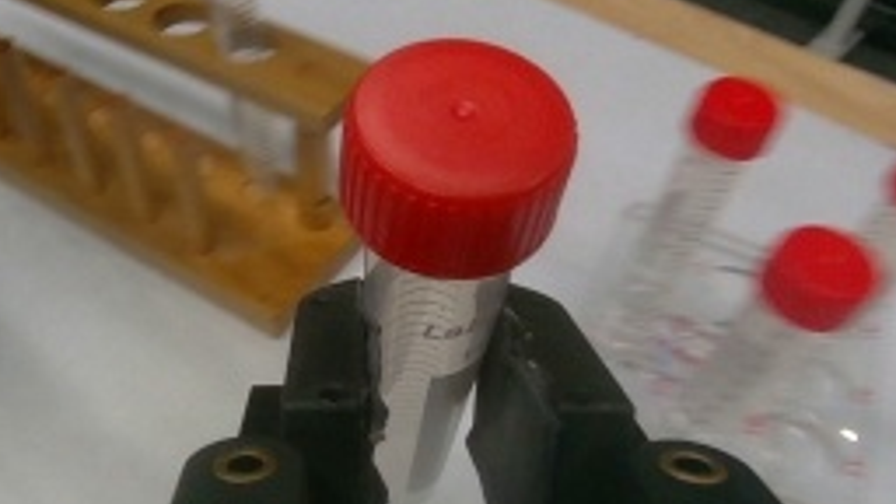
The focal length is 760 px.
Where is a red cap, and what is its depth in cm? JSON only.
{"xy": [460, 124], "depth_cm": 5.4}
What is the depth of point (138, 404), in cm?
27.4
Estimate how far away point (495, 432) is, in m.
0.09
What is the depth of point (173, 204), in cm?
31.7
